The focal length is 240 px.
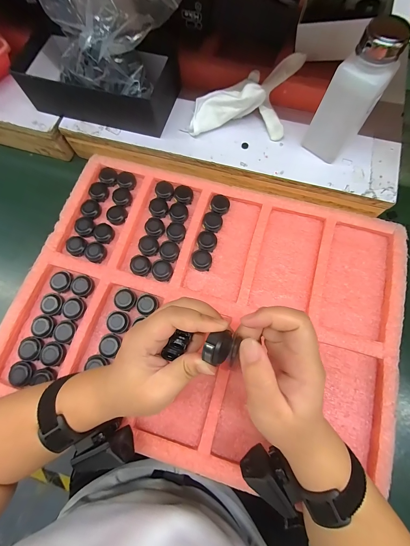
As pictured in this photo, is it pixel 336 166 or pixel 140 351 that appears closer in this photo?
pixel 140 351

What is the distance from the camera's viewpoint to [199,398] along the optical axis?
0.998ft

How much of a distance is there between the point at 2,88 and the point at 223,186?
1.247ft

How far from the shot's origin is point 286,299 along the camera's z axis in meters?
0.336

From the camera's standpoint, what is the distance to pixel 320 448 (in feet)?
0.626

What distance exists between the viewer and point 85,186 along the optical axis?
38.1cm

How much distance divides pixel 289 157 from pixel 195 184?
0.466 ft

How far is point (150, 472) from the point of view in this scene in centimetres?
37.6

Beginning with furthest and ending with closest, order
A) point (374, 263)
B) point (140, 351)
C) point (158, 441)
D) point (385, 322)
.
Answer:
1. point (374, 263)
2. point (385, 322)
3. point (158, 441)
4. point (140, 351)

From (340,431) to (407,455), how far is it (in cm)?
15.7

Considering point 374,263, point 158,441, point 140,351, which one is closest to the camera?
point 140,351

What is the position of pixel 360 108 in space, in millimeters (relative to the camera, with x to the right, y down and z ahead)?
(172, -182, 269)

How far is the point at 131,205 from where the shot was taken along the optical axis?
38.0 centimetres

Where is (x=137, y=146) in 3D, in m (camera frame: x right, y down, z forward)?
(-0.099, -0.186, 0.356)

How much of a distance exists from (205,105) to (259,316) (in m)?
0.308

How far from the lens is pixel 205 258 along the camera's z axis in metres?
0.348

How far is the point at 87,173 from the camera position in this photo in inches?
15.17

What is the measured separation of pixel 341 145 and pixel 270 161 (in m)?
0.090

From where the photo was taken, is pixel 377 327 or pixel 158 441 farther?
pixel 377 327

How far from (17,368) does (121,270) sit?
17.9 centimetres

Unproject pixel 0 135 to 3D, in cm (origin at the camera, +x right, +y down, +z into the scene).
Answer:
(-34.6, -23.2, 41.0)

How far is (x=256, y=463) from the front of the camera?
0.772ft

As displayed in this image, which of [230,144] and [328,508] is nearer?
[328,508]
